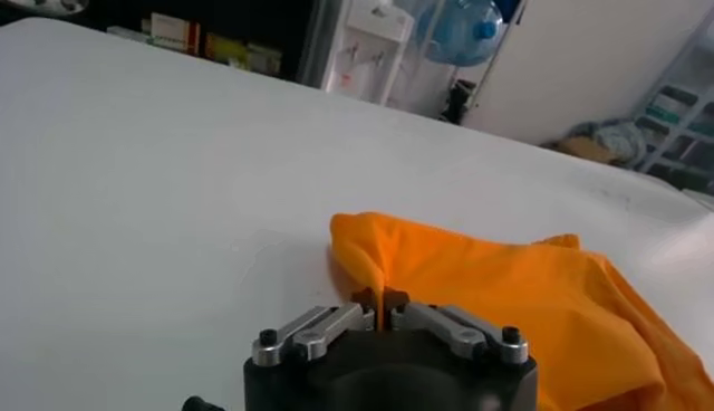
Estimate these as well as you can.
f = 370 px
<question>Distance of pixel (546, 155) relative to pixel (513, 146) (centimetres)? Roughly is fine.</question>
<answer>8</answer>
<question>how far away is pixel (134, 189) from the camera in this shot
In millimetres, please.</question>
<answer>265</answer>
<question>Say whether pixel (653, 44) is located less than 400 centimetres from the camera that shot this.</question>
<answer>yes</answer>
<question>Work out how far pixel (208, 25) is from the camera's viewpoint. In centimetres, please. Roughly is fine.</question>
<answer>157</answer>
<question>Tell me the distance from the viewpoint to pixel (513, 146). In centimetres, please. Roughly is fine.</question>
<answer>67</answer>
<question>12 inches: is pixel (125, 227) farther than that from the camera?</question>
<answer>no</answer>
